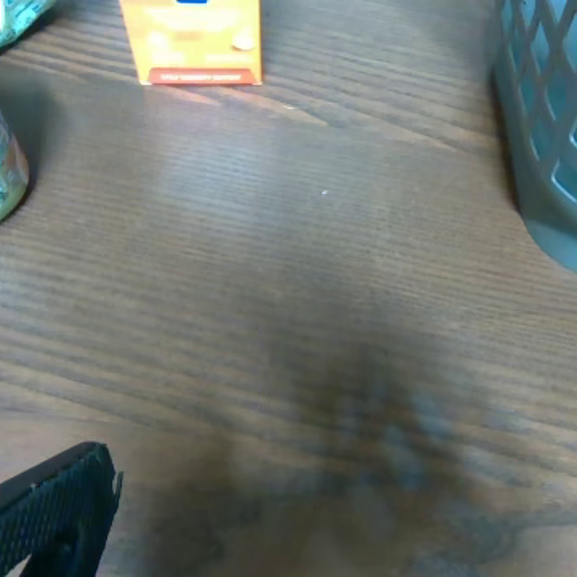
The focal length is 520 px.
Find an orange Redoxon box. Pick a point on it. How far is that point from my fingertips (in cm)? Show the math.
Where the fingertips would meet: at (359, 473), depth ≈ 9.5 cm
Orange Redoxon box: at (194, 37), depth ≈ 27.0 cm
Forward = object depth - fingertip depth = 27.0 - 9.5 = 17.5 cm
Right of the fingertips ≈ -8.8 cm
Down from the fingertips ≈ -16.5 cm
Total distance = sqrt(forward^2 + right^2 + down^2) = sqrt(17.5^2 + (-8.8)^2 + (-16.5)^2) = 25.6 cm
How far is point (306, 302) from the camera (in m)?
0.227
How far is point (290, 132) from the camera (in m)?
0.283
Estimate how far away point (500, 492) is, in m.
0.194
